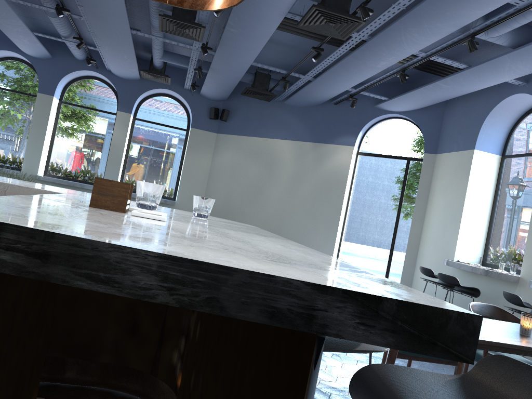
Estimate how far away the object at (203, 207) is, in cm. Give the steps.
Edges: (193, 197), (214, 201)
True size ≈ 10.9 cm
Size in the image = √((214 - 193)² + (201 - 197)²) = 21 px
Focal length ≈ 460 px
Distance = focal length × true size / size in the image = 460 × 10.9 / 21 = 238.8 cm
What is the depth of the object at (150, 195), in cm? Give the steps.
Edges: (150, 182), (150, 210)
True size ≈ 10.4 cm
Size in the image = 210 - 182 = 28 px
Distance = focal length × true size / size in the image = 460 × 10.4 / 28 = 170.9 cm
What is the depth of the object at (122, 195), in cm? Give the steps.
Edges: (91, 192), (160, 200)
True size ≈ 24.8 cm
Size in the image = √((160 - 91)² + (200 - 192)²) = 69 px
Distance = focal length × true size / size in the image = 460 × 24.8 / 69 = 165.3 cm
